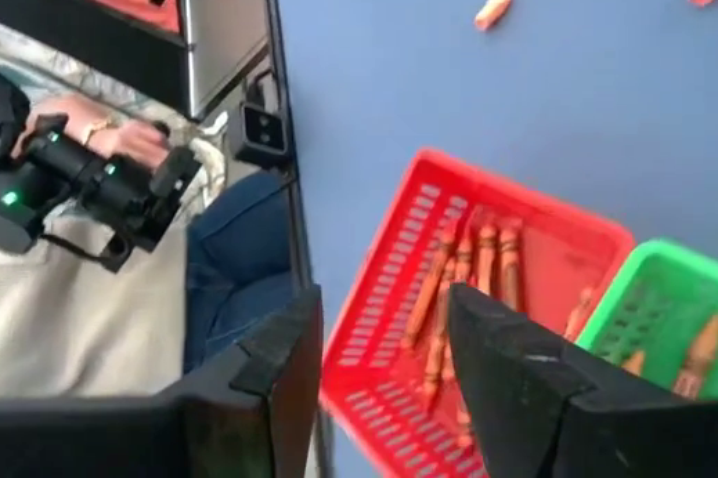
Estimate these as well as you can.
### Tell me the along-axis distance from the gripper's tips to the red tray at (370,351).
Approximately 0.136 meters

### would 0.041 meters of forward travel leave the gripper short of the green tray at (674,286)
Yes

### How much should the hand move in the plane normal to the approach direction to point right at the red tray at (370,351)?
Right: 0.002 meters; down: 0.113 meters

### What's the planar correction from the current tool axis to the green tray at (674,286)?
Right: 0.112 meters; down: 0.024 meters

